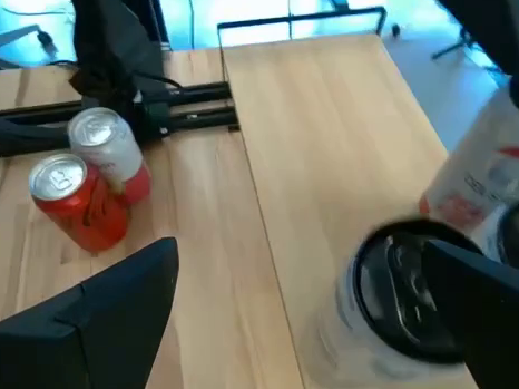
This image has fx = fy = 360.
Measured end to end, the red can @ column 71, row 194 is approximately five inches.
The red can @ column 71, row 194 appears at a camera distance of fourteen inches.
